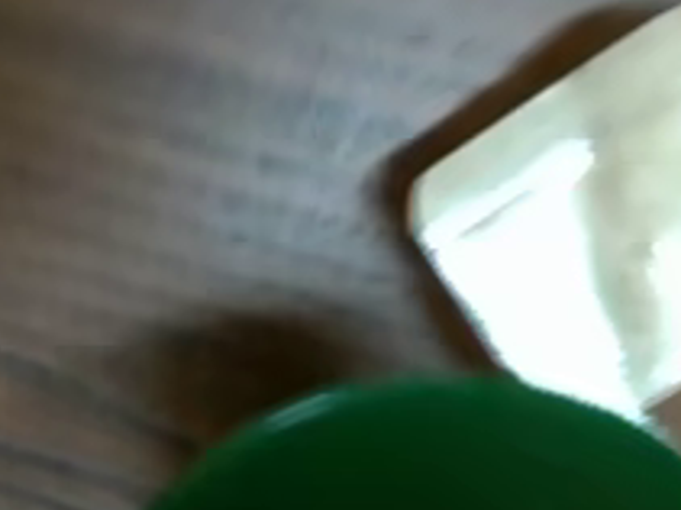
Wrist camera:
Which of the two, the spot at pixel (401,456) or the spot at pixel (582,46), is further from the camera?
the spot at pixel (582,46)
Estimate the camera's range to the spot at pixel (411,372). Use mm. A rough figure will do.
157 mm
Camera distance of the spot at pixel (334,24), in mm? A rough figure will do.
147 mm
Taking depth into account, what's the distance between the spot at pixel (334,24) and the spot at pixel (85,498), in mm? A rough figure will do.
75 mm
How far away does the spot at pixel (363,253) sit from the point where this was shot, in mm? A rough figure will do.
153 mm
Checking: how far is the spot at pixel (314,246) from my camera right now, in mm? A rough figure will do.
151 mm
